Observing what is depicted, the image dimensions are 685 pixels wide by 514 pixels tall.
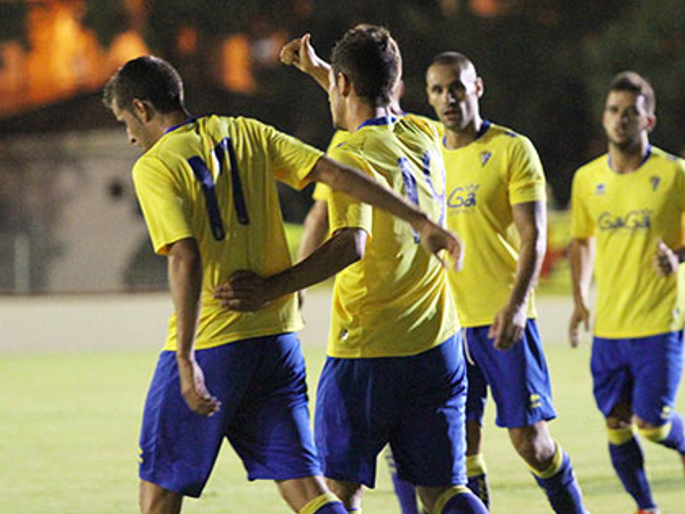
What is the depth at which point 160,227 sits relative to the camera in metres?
10.7

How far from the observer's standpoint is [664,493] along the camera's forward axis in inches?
780

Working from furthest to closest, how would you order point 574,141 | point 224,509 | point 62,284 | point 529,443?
1. point 574,141
2. point 62,284
3. point 224,509
4. point 529,443

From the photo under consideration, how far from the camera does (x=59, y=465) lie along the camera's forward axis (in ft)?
76.5

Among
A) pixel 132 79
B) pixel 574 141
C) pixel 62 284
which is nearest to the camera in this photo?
pixel 132 79

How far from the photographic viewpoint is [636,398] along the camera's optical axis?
17.4m

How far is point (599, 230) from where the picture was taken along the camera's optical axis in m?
18.0

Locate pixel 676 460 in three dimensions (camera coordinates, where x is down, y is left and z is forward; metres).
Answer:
(1.36, -2.23, 22.84)

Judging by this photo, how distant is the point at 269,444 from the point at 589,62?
53.5 meters

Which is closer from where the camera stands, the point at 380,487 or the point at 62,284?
the point at 380,487

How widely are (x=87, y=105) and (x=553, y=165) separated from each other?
36.4 ft

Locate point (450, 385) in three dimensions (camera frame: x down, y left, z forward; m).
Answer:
(0.45, -0.38, 11.89)

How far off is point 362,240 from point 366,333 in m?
0.81

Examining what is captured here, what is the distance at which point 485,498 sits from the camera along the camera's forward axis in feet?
50.9

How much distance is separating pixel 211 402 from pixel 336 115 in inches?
70.8

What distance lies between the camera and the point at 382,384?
38.6 feet

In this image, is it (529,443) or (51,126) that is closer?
(529,443)

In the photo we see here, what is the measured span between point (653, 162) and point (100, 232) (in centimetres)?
3633

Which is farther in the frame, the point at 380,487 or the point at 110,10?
the point at 110,10

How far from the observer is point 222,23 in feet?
239

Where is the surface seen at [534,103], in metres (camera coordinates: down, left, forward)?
(-3.07, -3.84, 68.48)

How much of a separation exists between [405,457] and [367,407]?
239 millimetres

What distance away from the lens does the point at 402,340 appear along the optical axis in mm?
11769
